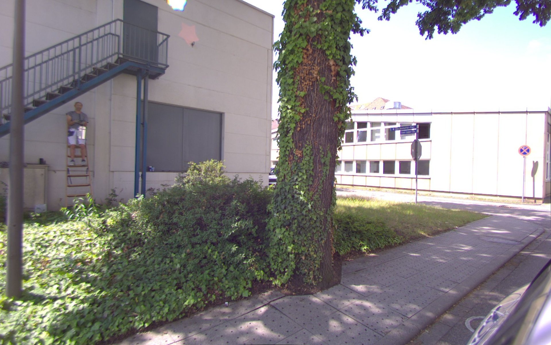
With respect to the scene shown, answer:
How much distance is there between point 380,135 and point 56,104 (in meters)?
21.1

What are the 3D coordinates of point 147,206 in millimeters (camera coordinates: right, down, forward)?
(-1842, 529, 4211)

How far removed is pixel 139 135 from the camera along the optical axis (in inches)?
332

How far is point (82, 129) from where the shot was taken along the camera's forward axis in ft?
24.8

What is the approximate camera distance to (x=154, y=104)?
957 cm

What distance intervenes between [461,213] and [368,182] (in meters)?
12.8

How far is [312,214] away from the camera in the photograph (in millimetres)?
7598

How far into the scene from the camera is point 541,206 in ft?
45.3

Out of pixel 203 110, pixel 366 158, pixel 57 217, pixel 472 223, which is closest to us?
pixel 57 217

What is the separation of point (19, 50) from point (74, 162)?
6320 millimetres

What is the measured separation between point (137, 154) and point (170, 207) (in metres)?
6.29

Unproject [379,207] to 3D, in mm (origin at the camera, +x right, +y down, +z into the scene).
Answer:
(3620, 1228, 9549)

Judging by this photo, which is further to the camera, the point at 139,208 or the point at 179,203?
the point at 139,208

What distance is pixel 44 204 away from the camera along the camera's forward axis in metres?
7.41

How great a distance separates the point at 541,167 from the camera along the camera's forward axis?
15.2 metres

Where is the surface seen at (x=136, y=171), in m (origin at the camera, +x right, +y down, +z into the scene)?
(-4.00, 0.07, 8.43)

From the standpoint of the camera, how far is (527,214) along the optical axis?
35.8 feet

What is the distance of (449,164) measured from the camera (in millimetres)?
18578

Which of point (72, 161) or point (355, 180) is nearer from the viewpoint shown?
point (72, 161)

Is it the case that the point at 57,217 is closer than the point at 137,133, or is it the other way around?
the point at 57,217

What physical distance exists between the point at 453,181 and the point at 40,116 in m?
21.0

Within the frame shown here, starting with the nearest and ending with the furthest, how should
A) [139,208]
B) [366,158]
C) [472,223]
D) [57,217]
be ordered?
[139,208], [57,217], [472,223], [366,158]

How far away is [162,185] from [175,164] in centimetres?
93
